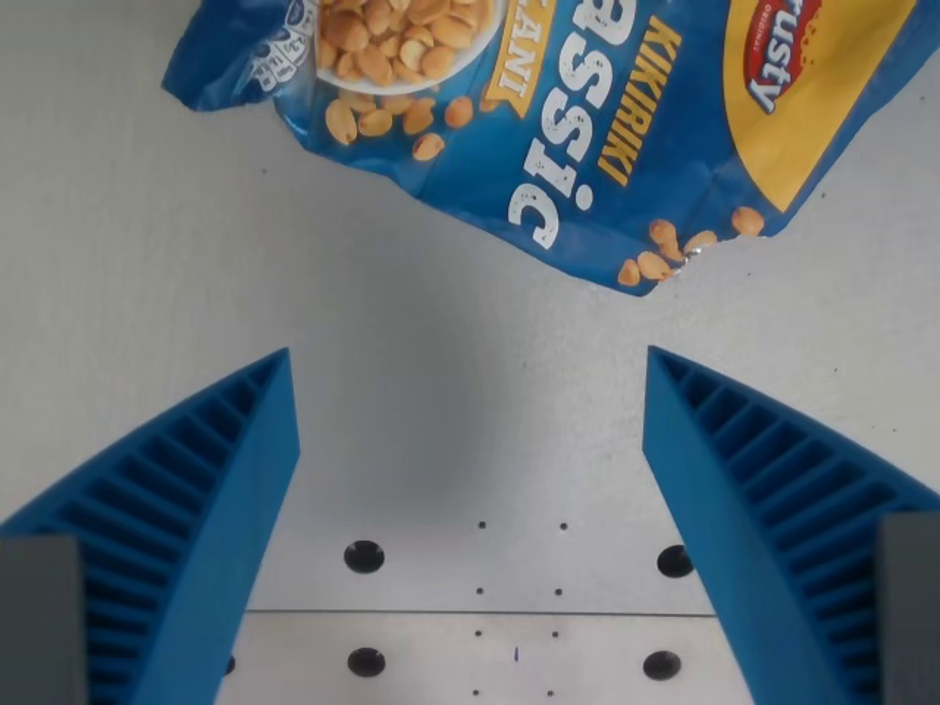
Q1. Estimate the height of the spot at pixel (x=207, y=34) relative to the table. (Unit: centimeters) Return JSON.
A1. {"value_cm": 3.8}

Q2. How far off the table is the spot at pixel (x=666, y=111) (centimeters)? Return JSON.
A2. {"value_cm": 2.4}

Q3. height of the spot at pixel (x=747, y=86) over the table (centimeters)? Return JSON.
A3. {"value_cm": 2.9}

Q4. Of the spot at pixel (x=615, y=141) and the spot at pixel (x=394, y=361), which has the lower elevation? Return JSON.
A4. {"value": "spot at pixel (x=394, y=361)"}

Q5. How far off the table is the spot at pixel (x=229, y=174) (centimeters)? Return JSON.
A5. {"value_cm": 0.0}

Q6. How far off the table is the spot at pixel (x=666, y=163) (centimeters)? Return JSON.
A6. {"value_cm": 2.8}

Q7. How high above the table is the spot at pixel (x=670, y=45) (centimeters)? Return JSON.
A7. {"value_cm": 2.1}

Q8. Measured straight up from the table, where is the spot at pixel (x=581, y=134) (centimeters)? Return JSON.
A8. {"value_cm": 1.8}

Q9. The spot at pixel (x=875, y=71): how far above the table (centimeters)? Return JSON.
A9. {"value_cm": 3.6}

